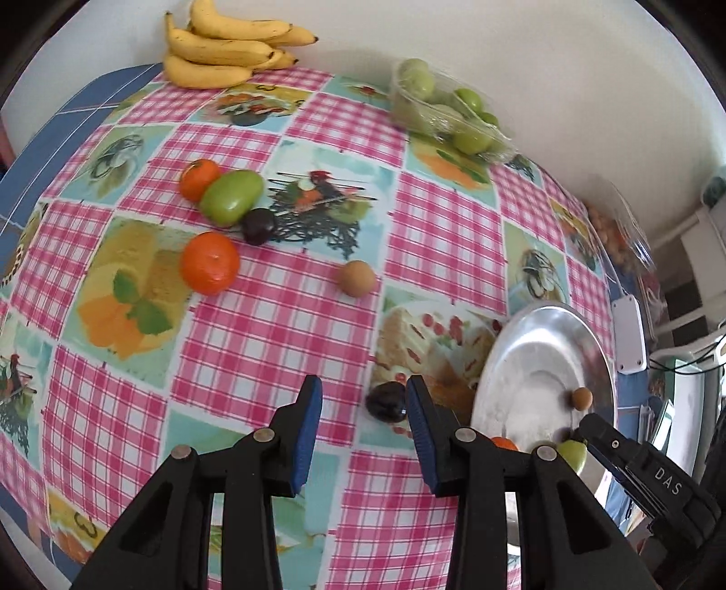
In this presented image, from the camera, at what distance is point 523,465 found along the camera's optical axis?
6.7cm

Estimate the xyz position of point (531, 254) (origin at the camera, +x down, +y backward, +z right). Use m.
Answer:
(-0.066, -0.274, 0.195)

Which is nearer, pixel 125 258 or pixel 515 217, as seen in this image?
pixel 125 258

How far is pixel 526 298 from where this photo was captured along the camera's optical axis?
250mm

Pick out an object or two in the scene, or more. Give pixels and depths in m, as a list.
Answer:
- tan fruit (357,278): 0.182 m
- plate (513,359): 0.220 m
- green fruit (232,198): 0.167 m
- dark plum (386,402): 0.161 m

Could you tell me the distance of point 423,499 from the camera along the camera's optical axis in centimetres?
16.5

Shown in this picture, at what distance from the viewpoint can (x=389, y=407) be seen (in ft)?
0.53

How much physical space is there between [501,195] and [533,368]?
0.678 ft

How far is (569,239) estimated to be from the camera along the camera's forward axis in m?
0.32

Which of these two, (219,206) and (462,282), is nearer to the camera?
(219,206)

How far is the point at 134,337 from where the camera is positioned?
14.5 cm

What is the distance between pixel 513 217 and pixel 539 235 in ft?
0.16

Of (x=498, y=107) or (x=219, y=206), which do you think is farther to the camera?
(x=498, y=107)

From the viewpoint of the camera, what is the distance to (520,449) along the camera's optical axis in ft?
0.64

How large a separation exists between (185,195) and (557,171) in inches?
21.97

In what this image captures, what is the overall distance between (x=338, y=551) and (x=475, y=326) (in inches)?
8.03

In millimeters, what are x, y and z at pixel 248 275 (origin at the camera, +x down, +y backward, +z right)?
(-26, -183, -79)

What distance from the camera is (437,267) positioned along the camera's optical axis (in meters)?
0.23
